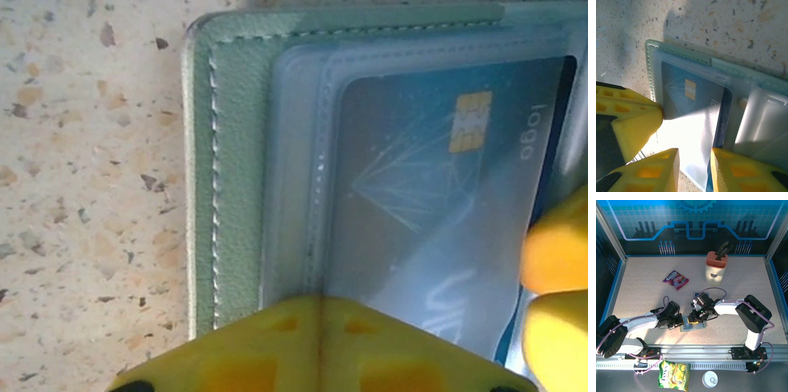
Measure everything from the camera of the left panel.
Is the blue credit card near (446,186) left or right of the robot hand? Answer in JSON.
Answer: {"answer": "right"}
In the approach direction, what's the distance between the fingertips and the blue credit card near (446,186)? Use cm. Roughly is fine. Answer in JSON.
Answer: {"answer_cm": 2}
